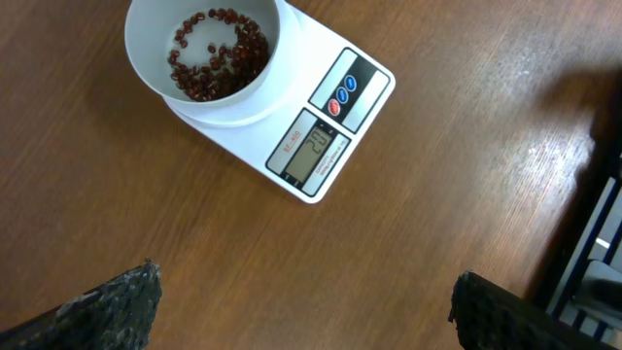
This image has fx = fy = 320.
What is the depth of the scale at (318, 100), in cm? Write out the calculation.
True span ≈ 15.2 cm
Edges: (237, 157), (324, 27)
Span in pixels = sqrt((324 - 237)^2 + (157 - 27)^2) = 156 px
Distance = focal length * true span / span in pixels = 320 * 15.2 / 156 = 31.2 cm
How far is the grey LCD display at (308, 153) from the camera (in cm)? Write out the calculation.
True span ≈ 5.1 cm
Edges: (293, 176), (323, 132)
Span in pixels = sqrt((323 - 293)^2 + (176 - 132)^2) = 53 px
Distance = focal length * true span / span in pixels = 320 * 5.1 / 53 = 30.8 cm
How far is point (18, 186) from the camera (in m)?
0.313
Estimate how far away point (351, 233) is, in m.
0.308
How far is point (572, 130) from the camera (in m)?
0.321
